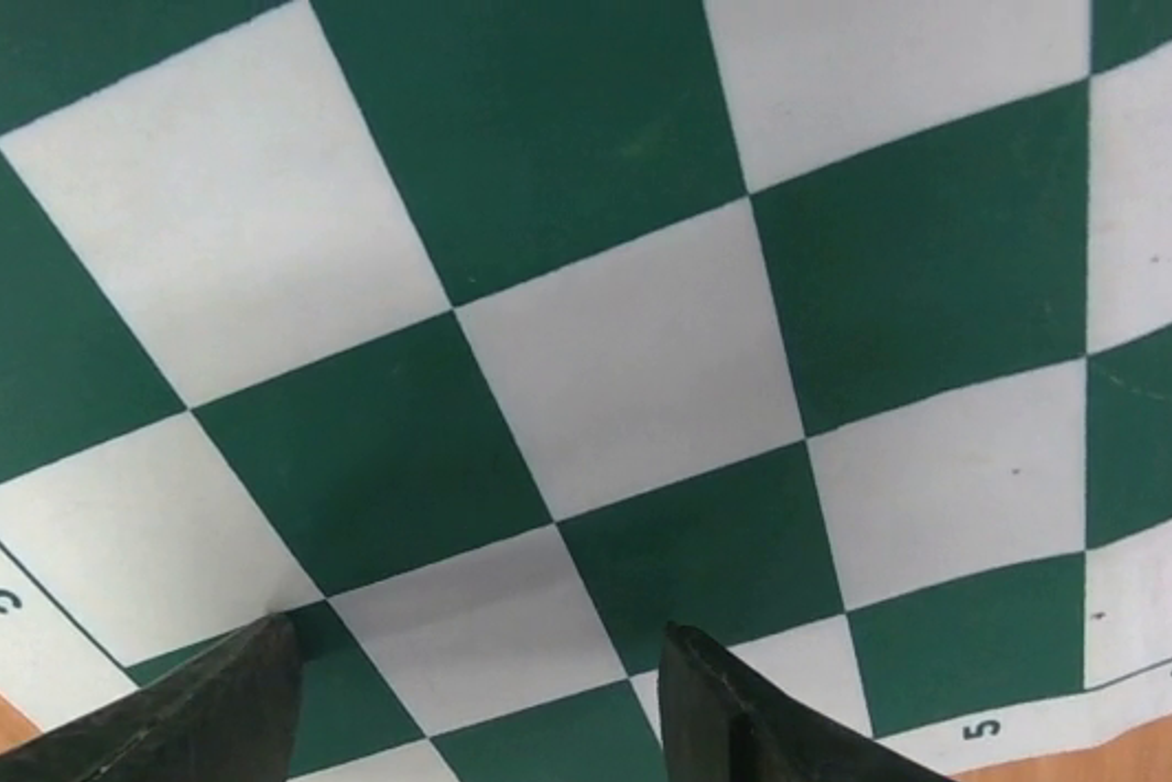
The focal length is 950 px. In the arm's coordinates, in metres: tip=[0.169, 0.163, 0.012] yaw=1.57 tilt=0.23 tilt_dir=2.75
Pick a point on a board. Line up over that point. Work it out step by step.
Board: at (490, 331)
Going straight down, the gripper lands at: (472, 629)
Gap right in the image: about 0.005 m
Gap up in the image: about 0.052 m
Image right, in the arm's axes = (cos(yaw), sin(yaw)) = (cos(1.57), sin(1.57)) = (0.001, 1.000)
Image up, in the arm's axes = (-sin(yaw), cos(yaw)) = (-1.000, 0.001)
Move = gap right * image right + gap up * image up = 0.005 * (0.001, 1.000) + 0.052 * (-1.000, 0.001) = (-0.052, 0.005) m
Target = tip + move = (0.169, 0.163) + (-0.052, 0.005) = (0.117, 0.168) m
Length of the move = sqrt((-0.052)^2 + 0.005^2) = 0.052 m
Already lined up (within 0.02 m)? 0.052 >= 0.02, so no
